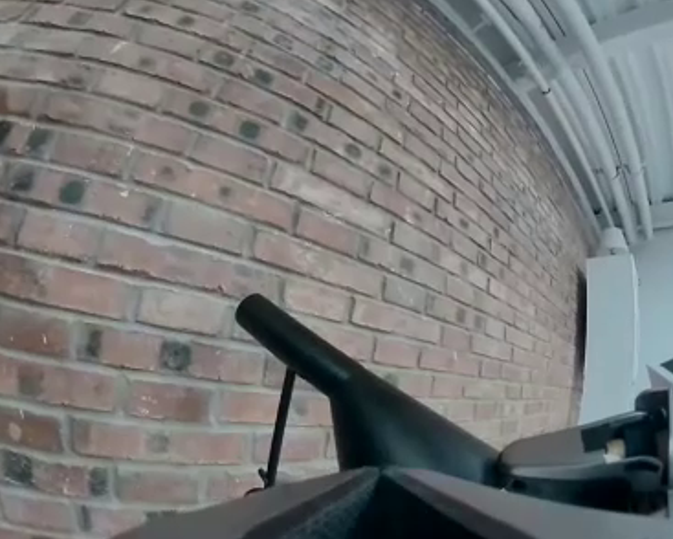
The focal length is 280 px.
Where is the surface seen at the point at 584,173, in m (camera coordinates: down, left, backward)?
(-0.766, -1.639, -1.489)

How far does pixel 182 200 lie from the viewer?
1.205 ft

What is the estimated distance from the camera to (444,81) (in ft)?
2.53

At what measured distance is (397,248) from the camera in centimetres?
54.4

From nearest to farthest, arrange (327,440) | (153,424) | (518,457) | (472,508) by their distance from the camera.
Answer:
(472,508), (518,457), (153,424), (327,440)

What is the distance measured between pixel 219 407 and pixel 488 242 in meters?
0.77

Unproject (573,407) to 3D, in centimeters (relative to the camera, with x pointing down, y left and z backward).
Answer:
(70.0, -129.2, -105.6)

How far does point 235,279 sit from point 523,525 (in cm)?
39.3

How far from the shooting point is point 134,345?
302 mm

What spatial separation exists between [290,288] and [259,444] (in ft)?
0.77

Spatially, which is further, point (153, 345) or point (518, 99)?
point (518, 99)

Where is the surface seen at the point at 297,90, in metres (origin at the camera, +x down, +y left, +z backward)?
(-0.328, 0.075, -0.492)

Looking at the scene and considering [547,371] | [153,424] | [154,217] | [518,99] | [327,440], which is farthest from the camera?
[518,99]

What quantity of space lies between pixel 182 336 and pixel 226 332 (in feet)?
0.19

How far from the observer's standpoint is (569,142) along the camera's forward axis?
1.33 meters

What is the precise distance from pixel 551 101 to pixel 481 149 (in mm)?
769

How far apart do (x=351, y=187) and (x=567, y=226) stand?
1432mm

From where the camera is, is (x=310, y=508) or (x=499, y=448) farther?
(x=499, y=448)

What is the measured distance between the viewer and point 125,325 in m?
0.30

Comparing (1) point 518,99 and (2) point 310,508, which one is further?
(1) point 518,99

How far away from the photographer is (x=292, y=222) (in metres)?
0.44

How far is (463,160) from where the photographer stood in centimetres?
73.3

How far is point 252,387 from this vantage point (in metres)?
0.36
